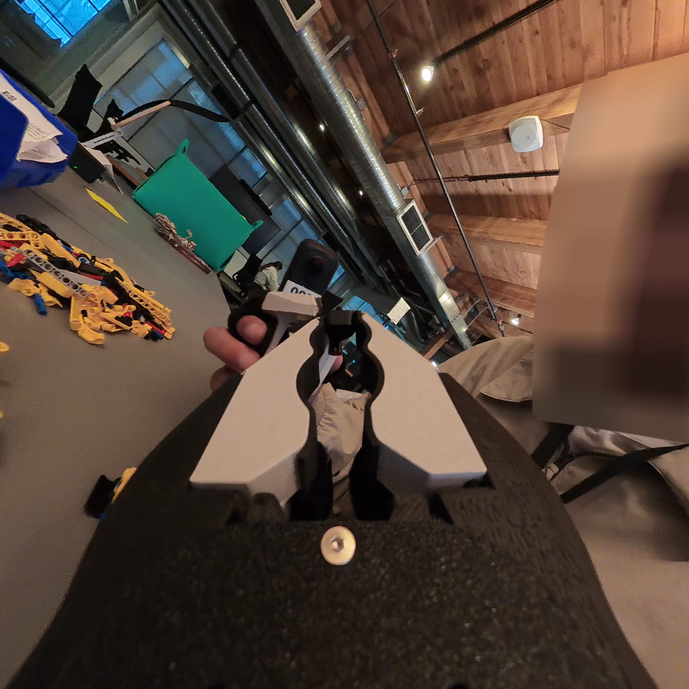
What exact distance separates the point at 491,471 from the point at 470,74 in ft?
12.296

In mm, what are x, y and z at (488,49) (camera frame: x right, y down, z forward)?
(1189, -2432, 2385)

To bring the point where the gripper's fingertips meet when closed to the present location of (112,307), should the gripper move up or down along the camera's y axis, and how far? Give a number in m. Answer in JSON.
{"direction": "up", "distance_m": 0.026}

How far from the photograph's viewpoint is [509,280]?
13.850ft

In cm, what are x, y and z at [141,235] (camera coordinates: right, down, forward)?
(-52.1, -28.1, 74.4)

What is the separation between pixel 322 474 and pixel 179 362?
8.66 inches

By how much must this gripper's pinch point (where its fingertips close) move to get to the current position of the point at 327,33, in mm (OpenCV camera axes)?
(-189, -3422, 3046)

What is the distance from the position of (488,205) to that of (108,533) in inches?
173.96

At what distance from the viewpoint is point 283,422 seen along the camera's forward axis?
0.077 metres

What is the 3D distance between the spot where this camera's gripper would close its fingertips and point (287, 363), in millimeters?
61

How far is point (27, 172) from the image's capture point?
1.063ft

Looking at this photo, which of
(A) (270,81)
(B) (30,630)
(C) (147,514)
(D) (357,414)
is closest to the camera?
(C) (147,514)

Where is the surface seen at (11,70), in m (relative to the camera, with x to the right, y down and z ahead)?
(-1.099, -0.904, 0.953)

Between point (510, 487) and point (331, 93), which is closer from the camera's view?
point (510, 487)

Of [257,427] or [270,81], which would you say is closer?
[257,427]

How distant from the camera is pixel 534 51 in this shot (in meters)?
2.188

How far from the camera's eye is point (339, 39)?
299.4 centimetres

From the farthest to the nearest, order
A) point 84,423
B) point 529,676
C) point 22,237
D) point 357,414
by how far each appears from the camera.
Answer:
point 357,414
point 22,237
point 84,423
point 529,676

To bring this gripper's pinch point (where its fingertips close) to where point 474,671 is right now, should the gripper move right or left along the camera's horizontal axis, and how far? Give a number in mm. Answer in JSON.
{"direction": "right", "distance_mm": 17}

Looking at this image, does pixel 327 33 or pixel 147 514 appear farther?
pixel 327 33

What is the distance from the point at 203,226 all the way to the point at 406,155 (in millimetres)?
3312

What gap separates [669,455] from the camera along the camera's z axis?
25.3 centimetres

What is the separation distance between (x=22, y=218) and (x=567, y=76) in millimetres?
3314

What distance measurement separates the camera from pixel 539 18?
2024 millimetres

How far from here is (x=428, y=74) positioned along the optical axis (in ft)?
8.956

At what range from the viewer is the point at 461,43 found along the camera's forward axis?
249.6 cm

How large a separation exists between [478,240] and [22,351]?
14.043 feet
